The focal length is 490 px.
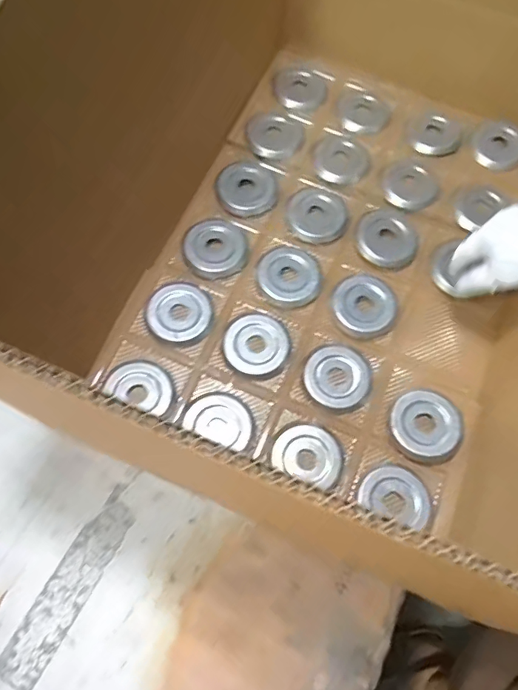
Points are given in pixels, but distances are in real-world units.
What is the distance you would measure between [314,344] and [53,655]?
425mm

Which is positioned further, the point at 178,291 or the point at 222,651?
the point at 178,291

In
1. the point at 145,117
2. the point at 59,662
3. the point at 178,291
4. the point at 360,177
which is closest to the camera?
the point at 59,662

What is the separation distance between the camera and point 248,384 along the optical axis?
572 mm

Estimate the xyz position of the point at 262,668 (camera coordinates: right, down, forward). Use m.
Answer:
(0.004, 0.317, 0.475)

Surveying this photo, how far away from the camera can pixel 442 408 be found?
21.75 inches

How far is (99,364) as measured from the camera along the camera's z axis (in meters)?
0.568

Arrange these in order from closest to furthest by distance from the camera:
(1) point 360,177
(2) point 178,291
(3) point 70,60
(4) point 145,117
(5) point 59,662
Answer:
(5) point 59,662 < (2) point 178,291 < (1) point 360,177 < (3) point 70,60 < (4) point 145,117

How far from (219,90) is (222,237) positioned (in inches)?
14.92

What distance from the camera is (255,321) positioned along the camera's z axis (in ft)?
1.952

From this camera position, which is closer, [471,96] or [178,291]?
[178,291]

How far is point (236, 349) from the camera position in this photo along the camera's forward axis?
0.583 meters

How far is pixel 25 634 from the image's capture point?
485mm

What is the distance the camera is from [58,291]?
0.902m

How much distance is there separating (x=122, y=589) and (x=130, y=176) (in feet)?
2.287

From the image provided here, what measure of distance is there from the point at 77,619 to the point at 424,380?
46.0 cm

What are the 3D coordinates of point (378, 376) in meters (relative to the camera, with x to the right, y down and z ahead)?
(0.144, 0.038, 0.582)

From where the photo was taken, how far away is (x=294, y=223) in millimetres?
655

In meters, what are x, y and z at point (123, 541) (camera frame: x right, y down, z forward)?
(-0.144, 0.209, 0.516)

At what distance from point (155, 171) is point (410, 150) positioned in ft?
1.512

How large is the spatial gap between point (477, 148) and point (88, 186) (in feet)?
2.166

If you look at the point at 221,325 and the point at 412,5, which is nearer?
the point at 221,325

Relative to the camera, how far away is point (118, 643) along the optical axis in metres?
0.485
